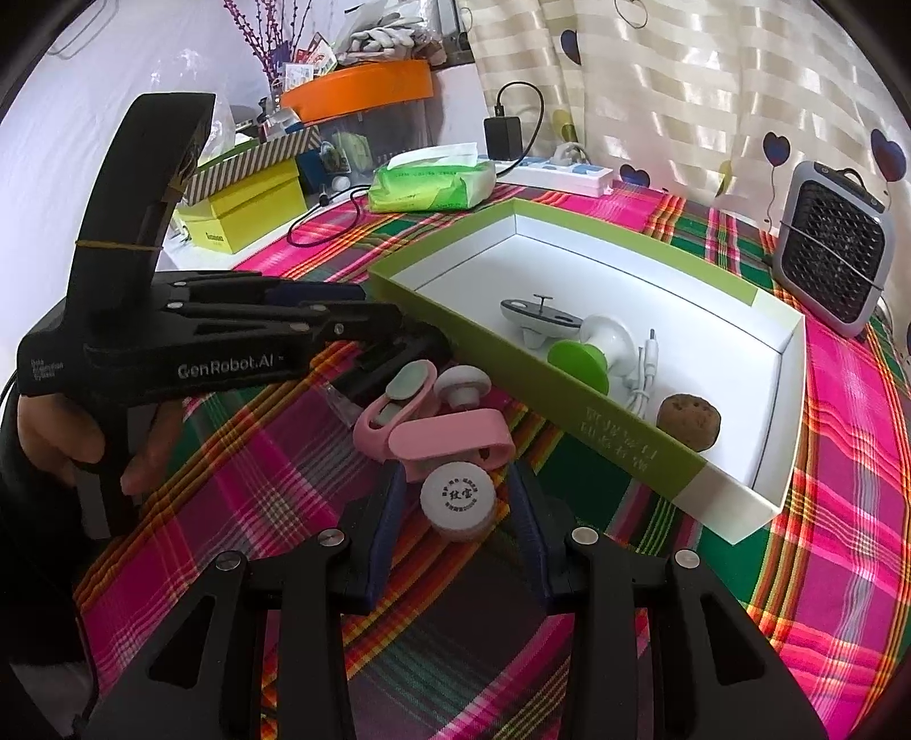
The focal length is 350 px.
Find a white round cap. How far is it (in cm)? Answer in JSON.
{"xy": [457, 498], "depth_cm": 11.7}
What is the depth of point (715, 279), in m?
0.172
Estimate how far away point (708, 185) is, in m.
0.319
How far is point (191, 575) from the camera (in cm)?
11.5
